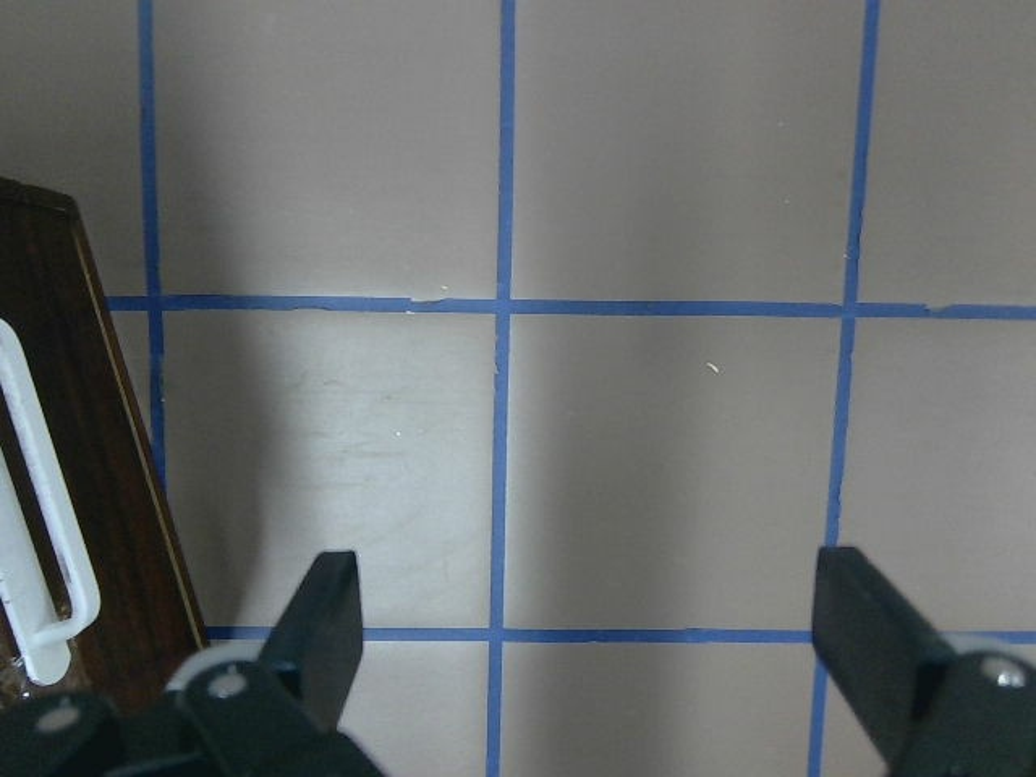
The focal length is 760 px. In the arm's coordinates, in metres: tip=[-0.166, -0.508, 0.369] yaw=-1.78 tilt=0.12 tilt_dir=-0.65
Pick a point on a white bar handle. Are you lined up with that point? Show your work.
White bar handle: pixel (41, 635)
Spot straight below the gripper: (533, 394)
Offset right in the picture ≈ -0.240 m
Offset up in the picture ≈ -0.093 m
Picture right, in the arm's axes = (cos(yaw), sin(yaw)) = (cos(-1.78), sin(-1.78)) = (-0.208, -0.978)
Picture up, in the arm's axes = (-sin(yaw), cos(yaw)) = (0.978, -0.208)
Move = offset right × picture right + offset up × picture up = -0.240 × (-0.208, -0.978) + (-0.093) × (0.978, -0.208) = (-0.041, 0.254) m
New position = tip + move = (-0.166, -0.508) + (-0.041, 0.254) = (-0.207, -0.254) m
Length of the move = √((-0.041)² + 0.254²) = 0.257 m
Lined up (within 0.02 m)? 0.257 ≥ 0.02, so no
